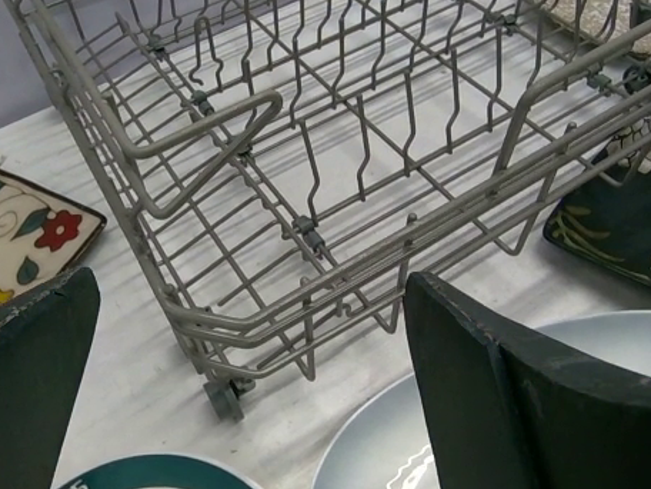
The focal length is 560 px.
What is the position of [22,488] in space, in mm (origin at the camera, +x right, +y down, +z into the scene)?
(-59, 47, 104)

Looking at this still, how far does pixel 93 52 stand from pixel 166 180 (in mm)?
201

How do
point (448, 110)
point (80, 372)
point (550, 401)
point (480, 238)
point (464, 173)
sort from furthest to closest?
point (448, 110) > point (464, 173) > point (480, 238) > point (80, 372) > point (550, 401)

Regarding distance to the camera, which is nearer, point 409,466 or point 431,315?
point 431,315

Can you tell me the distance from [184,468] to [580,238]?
32.7cm

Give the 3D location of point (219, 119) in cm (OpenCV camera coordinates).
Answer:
(-4.0, -4.7, 20.8)

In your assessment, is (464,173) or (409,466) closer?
(409,466)

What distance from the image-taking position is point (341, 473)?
1.095ft

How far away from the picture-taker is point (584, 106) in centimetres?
52.4

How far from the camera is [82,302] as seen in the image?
135 mm

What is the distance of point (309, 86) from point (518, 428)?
0.52 metres

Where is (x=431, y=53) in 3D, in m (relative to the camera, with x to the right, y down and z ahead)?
(0.105, -0.191, 0.564)

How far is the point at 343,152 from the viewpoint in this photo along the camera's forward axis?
1.677ft

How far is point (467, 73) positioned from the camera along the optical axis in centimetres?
57.3

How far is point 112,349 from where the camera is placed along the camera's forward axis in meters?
0.41

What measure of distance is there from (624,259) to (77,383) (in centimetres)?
40.1

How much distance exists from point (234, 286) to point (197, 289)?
0.03 m

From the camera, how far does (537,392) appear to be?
79 mm

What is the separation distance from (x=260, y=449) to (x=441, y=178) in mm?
266

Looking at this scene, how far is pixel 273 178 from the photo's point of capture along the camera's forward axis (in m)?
0.50

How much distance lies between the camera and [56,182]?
51.2cm

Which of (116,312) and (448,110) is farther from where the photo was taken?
(448,110)

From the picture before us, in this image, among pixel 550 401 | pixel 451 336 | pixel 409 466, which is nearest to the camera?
pixel 550 401
